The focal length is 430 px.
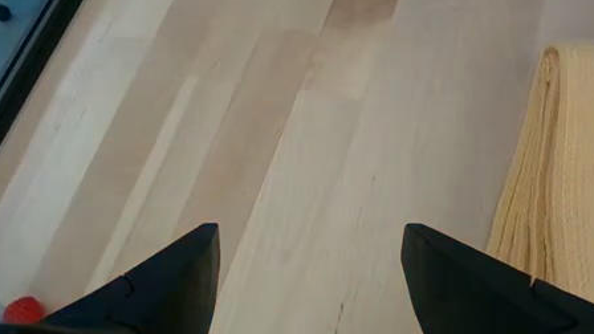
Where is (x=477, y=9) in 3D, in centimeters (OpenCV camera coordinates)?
(12.4, -10.8, 30.6)

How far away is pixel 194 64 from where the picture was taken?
0.336 metres

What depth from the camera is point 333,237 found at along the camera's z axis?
0.262 meters

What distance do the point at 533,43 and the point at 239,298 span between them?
248 millimetres

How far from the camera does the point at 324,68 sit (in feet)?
1.020

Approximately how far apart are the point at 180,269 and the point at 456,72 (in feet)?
0.849

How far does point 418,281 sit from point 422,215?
0.165 metres

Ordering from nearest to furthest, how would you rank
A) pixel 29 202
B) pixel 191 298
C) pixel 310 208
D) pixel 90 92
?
pixel 191 298 < pixel 310 208 < pixel 29 202 < pixel 90 92

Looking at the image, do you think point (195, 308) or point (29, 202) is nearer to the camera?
point (195, 308)

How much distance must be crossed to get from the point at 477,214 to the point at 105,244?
24.0 cm

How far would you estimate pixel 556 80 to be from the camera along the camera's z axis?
24.3 cm

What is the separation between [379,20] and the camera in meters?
0.318

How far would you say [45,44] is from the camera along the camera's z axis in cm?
37.3

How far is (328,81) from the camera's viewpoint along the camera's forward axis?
306 millimetres

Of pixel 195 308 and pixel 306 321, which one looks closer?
pixel 195 308

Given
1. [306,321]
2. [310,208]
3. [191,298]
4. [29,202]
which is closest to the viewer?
[191,298]

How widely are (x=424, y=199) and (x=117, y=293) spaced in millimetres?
219

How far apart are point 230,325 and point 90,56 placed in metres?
0.261

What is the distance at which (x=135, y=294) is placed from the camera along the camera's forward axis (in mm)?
69

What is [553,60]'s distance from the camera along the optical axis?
0.830 feet

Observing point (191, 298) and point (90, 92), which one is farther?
point (90, 92)

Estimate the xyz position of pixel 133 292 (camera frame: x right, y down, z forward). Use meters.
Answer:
(-0.027, 0.021, 0.069)

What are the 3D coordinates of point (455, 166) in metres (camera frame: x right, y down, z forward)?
(0.095, 0.000, 0.265)
